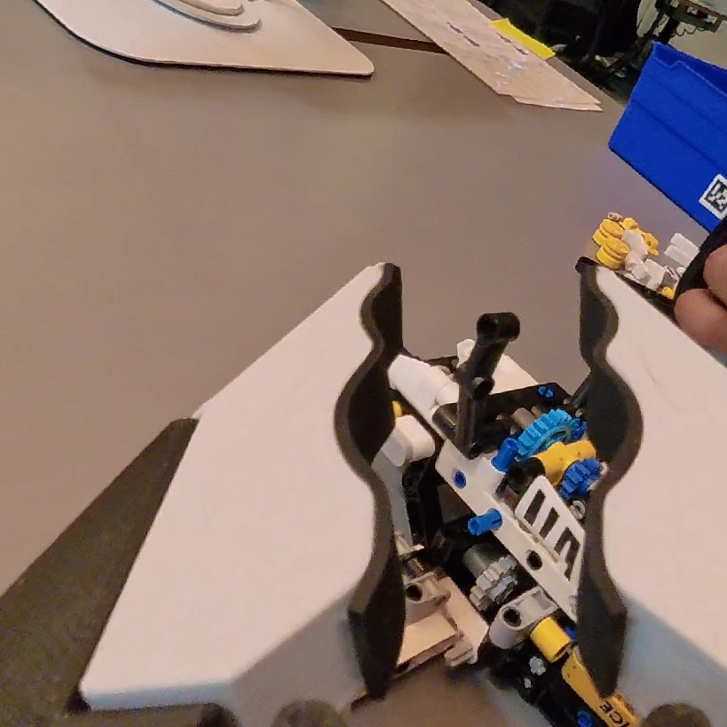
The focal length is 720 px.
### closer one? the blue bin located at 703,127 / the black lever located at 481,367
black lever

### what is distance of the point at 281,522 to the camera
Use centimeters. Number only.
8.2

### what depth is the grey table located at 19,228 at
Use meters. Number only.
0.274

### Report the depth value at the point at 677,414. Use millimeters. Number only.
88

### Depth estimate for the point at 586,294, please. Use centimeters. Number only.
12.6

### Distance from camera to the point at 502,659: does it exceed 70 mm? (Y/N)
Y

